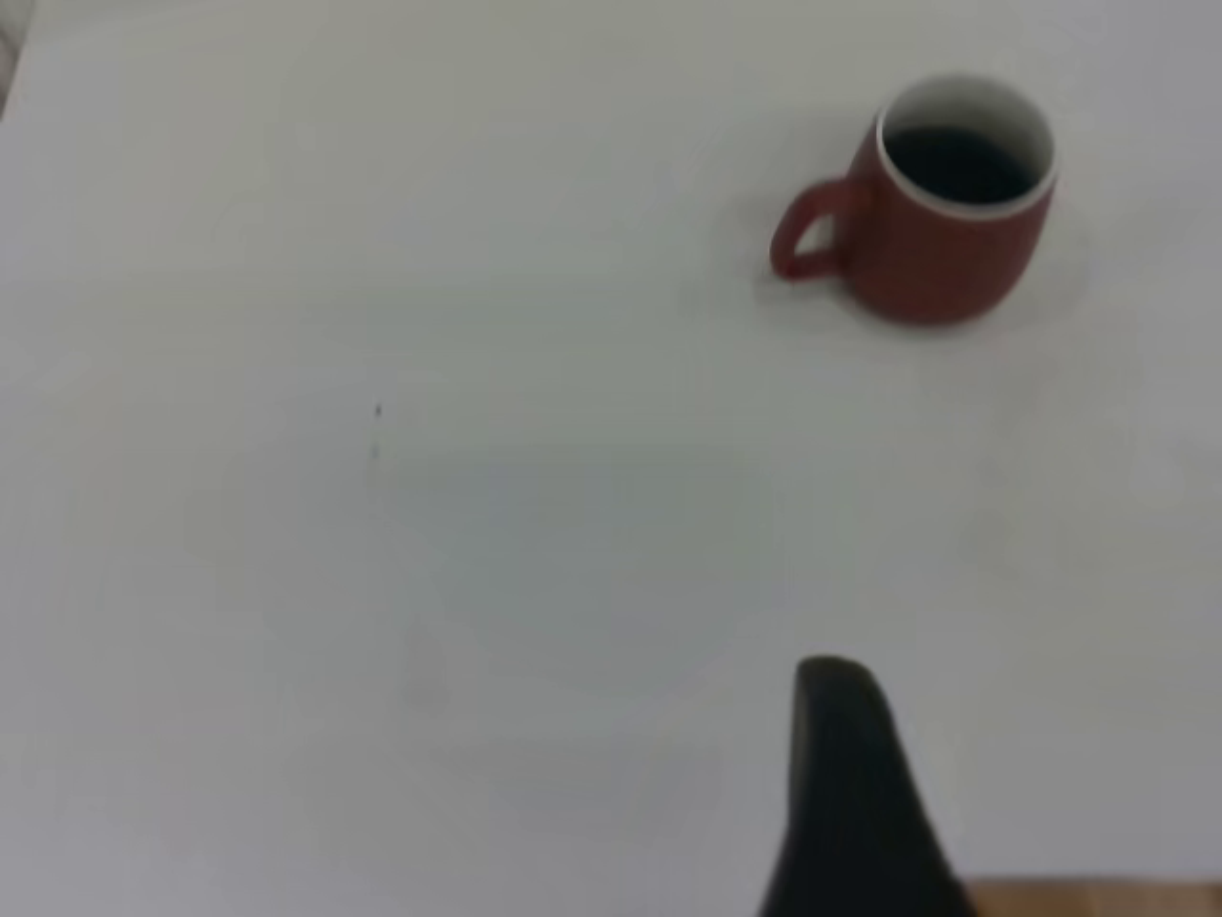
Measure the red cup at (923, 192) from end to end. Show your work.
Actual span ≈ 11.1 cm
Opposite edges: (877, 312), (968, 77)
Apparent span = √((968 − 877)² + (312 − 77)²) = 252 px
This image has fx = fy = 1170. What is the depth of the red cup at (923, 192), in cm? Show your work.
Distance = focal length × actual span / apparent span = 1170 × 11.1 / 252 = 51.5 cm
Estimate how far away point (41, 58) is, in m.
0.65
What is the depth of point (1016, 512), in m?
0.53
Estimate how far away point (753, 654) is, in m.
0.50
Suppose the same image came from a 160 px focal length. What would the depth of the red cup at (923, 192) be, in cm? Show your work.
Distance = focal length × actual span / apparent span = 160 × 11.1 / 252 = 7.0 cm
